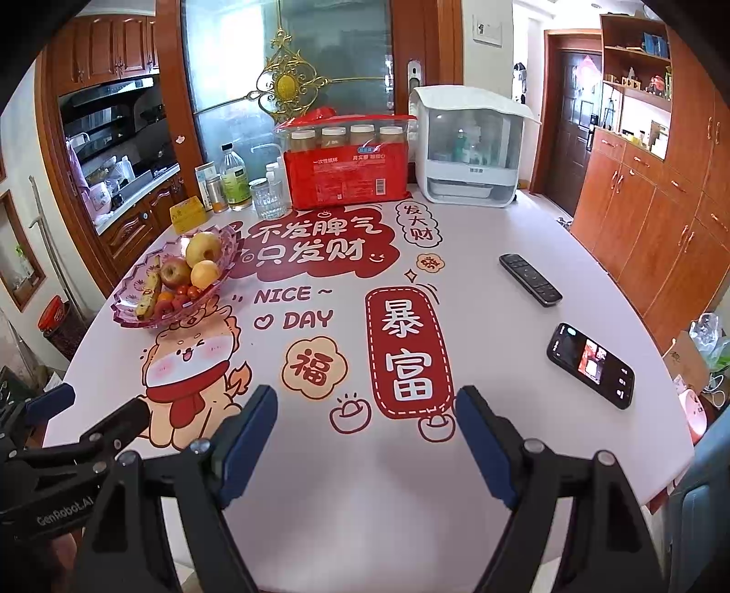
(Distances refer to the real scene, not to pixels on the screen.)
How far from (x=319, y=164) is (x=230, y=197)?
0.293 m

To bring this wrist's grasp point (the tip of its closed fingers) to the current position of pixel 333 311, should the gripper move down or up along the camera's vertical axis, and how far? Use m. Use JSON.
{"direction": "up", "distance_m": 0.040}

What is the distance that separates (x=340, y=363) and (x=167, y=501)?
0.276m

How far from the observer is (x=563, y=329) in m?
0.328

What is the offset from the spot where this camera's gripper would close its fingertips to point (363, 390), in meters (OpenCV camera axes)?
(-0.004, 0.048, 0.174)

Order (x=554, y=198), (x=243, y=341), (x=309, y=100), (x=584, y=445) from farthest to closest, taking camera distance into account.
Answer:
1. (x=554, y=198)
2. (x=309, y=100)
3. (x=243, y=341)
4. (x=584, y=445)

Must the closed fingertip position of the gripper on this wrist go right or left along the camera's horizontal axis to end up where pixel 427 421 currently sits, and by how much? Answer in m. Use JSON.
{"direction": "right", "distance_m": 0.063}

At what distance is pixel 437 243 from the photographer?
0.506 m

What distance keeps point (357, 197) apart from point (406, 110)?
1.004ft

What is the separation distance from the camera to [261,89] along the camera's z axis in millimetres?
550

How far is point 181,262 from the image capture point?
41.7cm

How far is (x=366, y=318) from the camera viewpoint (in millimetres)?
379

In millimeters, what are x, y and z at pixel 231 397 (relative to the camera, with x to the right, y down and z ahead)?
(-162, 100, 298)

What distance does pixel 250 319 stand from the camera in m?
0.386

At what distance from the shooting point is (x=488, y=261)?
46.3 centimetres

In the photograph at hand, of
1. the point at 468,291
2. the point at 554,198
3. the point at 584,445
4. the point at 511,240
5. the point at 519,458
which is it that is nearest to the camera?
the point at 519,458

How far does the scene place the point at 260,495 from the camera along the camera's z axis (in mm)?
219

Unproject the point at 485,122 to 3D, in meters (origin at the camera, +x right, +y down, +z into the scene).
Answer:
(0.269, -0.431, 0.478)

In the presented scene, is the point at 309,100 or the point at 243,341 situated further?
the point at 309,100

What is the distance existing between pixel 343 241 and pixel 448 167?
0.979ft

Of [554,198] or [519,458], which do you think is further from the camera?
[554,198]

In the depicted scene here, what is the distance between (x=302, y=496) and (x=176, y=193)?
2.124m

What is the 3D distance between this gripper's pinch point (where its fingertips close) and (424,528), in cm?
17.9

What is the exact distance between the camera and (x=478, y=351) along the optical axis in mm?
330

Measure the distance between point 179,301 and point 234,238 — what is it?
0.147m

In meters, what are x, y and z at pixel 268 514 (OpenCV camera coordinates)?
(-0.094, 0.193, 0.205)

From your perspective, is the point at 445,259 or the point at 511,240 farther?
the point at 511,240
